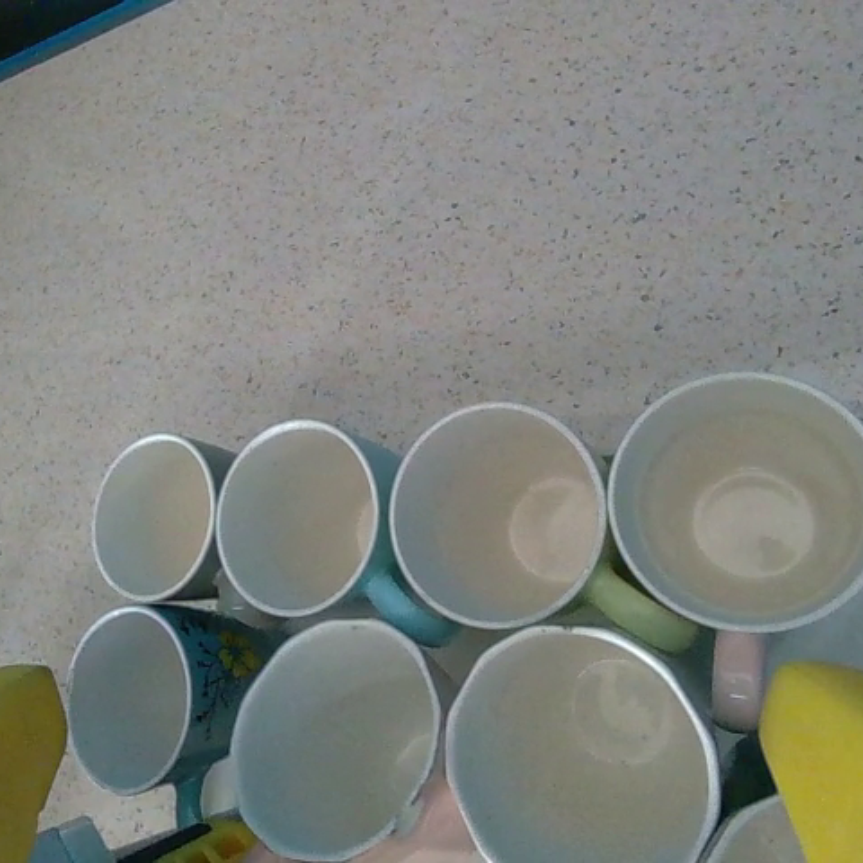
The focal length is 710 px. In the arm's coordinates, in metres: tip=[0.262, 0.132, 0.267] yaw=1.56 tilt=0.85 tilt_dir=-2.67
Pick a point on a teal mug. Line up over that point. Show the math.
Teal mug: pixel (164, 675)
Going straight down, the gripper lands at: (628, 660)
Gap right in the picture ≈ -0.226 m
Gap up in the picture ≈ -0.010 m
Picture right, in the arm's axes = (cos(yaw), sin(yaw)) = (cos(1.56), sin(1.56)) = (0.011, 1.000)
Picture up, in the arm's axes = (-sin(yaw), cos(yaw)) = (-1.000, 0.011)
Move = gap right * picture right + gap up * picture up = -0.226 * (0.011, 1.000) + (-0.010) * (-1.000, 0.011) = (0.008, -0.226) m
New position = tip + move = (0.262, 0.132) + (0.008, -0.226) = (0.270, -0.094) m
Distance to move = sqrt(0.008^2 + (-0.226)^2) = 0.226 m
Lined up before the move (within 0.02 m)? 0.226 >= 0.02, so no
